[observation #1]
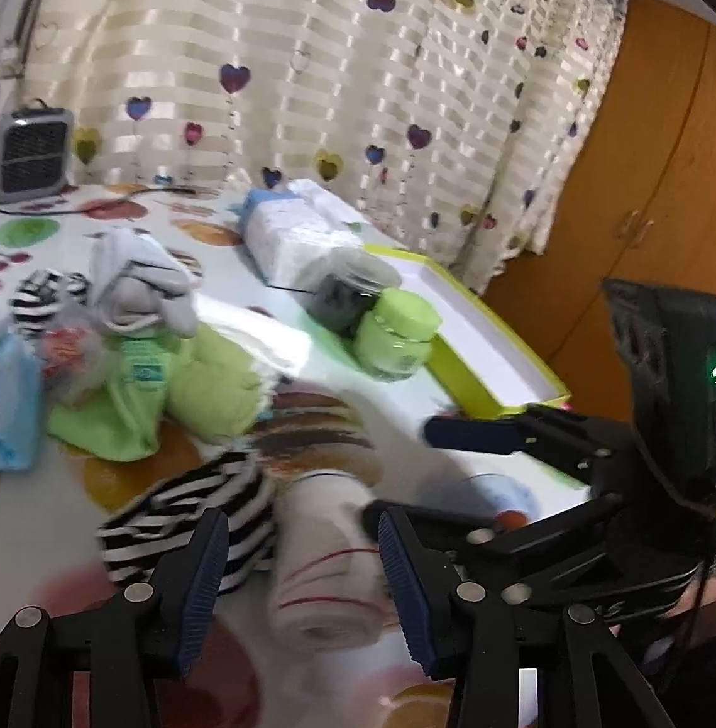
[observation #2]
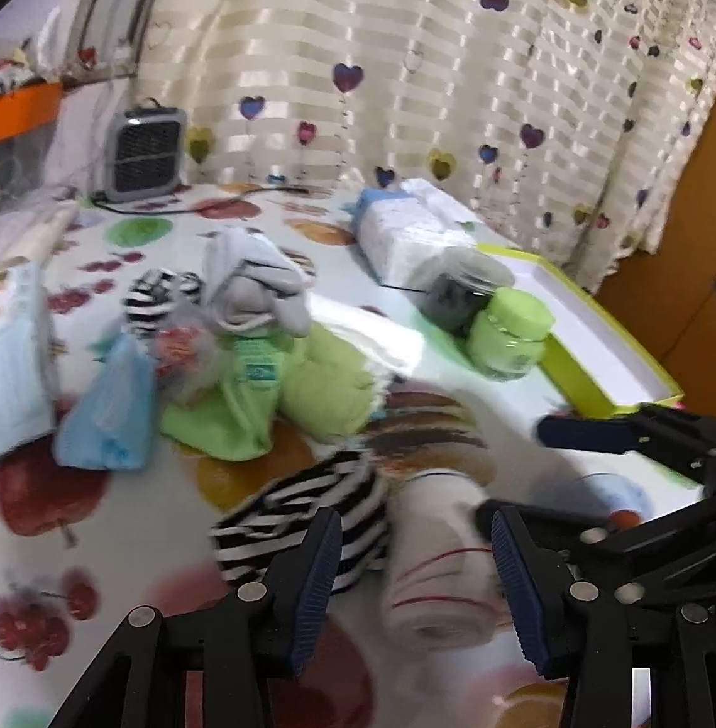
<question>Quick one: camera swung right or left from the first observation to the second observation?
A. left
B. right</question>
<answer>A. left</answer>
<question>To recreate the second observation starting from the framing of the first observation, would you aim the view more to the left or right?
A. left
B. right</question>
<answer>A. left</answer>
